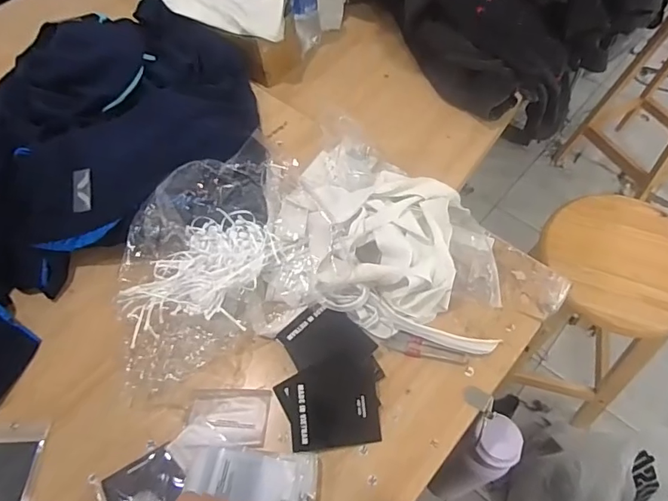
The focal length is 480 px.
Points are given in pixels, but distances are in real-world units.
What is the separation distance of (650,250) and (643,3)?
42.8 centimetres

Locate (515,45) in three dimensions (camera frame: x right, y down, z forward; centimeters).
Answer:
(32.1, -36.1, 83.5)

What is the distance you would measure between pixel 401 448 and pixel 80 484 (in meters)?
0.348

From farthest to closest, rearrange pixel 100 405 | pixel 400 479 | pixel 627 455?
pixel 627 455 → pixel 100 405 → pixel 400 479

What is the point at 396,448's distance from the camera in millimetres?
523

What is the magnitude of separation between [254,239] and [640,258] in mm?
678

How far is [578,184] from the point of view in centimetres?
164.2

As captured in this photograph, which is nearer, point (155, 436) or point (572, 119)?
point (155, 436)

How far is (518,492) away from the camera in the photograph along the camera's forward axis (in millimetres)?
1094

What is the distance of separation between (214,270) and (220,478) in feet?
0.765

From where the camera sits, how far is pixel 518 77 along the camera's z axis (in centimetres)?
81.3

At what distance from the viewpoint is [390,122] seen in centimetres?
84.0

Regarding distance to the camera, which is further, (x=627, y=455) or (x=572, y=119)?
(x=572, y=119)

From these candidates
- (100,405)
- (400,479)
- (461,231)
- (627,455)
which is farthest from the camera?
(627,455)

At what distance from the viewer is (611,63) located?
6.006 feet

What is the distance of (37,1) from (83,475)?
3.173 feet

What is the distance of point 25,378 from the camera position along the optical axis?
590mm

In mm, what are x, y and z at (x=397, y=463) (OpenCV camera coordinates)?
(70, 232, 516)

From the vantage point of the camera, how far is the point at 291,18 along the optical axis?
87.8cm

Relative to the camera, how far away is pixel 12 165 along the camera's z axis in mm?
622

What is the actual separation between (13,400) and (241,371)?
10.48 inches

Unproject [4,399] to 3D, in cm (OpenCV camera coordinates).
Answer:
(-38.6, 17.5, 57.8)

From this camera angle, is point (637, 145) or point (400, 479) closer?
point (400, 479)
